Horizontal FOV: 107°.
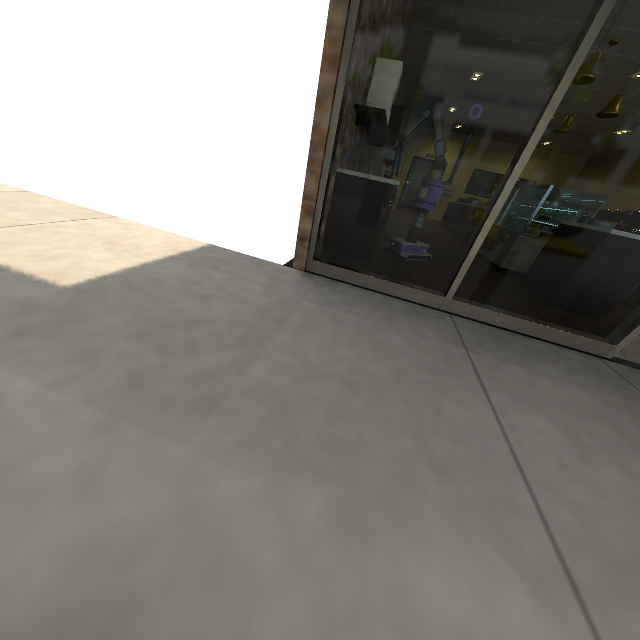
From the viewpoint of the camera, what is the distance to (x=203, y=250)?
2.223 m

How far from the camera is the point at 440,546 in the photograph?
671 millimetres

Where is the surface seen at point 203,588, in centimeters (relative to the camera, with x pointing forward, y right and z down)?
(52.4, -26.1, 60.2)

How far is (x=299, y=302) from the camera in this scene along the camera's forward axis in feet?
5.674

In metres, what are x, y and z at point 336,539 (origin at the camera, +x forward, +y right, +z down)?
(0.640, 0.045, 0.600)

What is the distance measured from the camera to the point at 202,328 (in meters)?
1.271

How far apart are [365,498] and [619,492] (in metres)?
1.068

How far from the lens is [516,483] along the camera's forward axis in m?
0.876

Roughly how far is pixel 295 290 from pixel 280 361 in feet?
2.753

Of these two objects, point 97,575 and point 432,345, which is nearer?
point 97,575

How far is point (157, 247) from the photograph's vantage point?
6.796 ft

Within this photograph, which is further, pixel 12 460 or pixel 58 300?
pixel 58 300

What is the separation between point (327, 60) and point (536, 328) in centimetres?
256.0

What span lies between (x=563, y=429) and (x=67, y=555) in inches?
74.18

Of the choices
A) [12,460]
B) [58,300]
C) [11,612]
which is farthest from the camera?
[58,300]

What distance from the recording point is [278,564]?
22.78 inches

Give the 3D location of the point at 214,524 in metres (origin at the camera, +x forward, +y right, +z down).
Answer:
(0.617, -0.278, 0.539)

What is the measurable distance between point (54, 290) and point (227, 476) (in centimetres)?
147.2

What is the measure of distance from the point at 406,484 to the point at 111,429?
3.262ft

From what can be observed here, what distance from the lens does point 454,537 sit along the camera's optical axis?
69.6cm

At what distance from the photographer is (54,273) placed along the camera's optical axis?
143.3cm

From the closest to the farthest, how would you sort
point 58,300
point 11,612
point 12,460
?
point 11,612 < point 12,460 < point 58,300

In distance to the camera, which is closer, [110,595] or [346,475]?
[110,595]
